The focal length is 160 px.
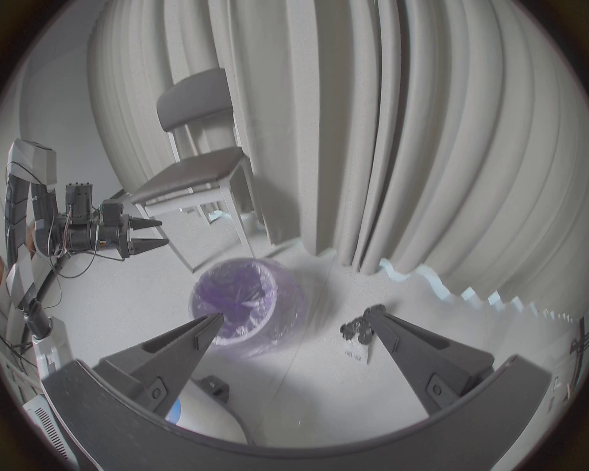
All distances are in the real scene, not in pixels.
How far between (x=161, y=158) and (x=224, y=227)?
0.622m

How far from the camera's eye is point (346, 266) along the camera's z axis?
665 mm

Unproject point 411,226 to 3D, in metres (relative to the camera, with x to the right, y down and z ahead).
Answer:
(0.407, -0.035, 0.470)

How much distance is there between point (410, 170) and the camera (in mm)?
305

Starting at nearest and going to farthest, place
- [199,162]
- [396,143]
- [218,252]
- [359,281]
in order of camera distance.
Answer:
[396,143], [199,162], [359,281], [218,252]

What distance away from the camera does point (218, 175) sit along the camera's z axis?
0.386 m

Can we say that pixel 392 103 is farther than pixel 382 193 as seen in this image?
No

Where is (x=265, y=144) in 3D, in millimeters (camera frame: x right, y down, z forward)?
(-91, -292, 458)

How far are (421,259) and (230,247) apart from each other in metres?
0.878

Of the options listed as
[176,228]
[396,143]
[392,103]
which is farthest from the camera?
[176,228]

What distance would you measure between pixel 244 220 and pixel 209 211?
27.5 centimetres

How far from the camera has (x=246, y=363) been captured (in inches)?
16.53

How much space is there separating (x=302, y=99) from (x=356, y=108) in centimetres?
15.6

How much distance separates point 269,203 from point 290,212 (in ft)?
0.328

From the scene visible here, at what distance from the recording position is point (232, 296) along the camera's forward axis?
1.441 ft

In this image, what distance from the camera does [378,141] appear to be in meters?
0.295

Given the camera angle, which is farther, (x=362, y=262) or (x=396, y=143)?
(x=362, y=262)

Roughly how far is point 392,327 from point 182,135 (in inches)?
40.45

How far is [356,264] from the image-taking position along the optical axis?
1.910 feet

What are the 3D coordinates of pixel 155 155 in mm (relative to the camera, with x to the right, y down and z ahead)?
(-877, -513, 737)

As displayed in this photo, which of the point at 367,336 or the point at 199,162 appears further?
the point at 199,162

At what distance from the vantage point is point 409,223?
0.479 m

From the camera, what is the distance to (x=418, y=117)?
0.724 ft
